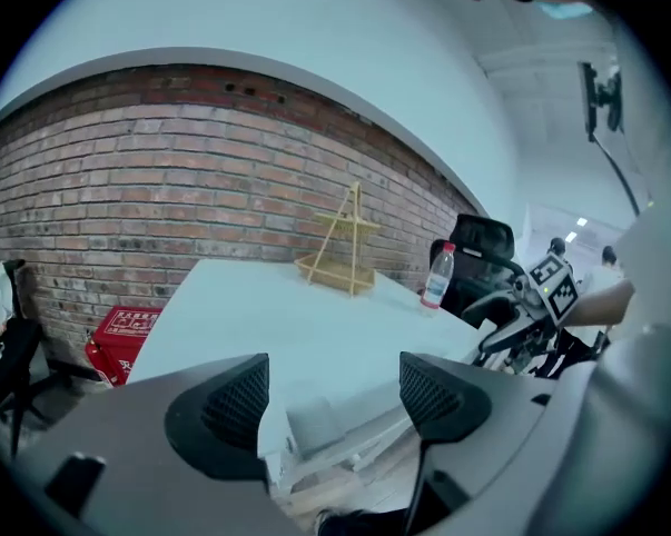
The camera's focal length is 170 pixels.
**Please estimate how far the chair seen at (482, 237) lies from the point at (338, 345).**
0.80 m

**From the camera, how far is the point at (232, 262)?**
0.55 m

**which is deeper the point at (440, 227) or the chair seen at (482, 237)**
the point at (440, 227)

**Can you tell if the point at (235, 330) is closer to the camera than the point at (446, 234)? (yes/no)**
yes

**Assess if the point at (275, 351) is at a larger distance from the camera than the point at (338, 345). (yes/no)**
no

**Estimate the distance between the camera and the point at (391, 361).**
0.27 m

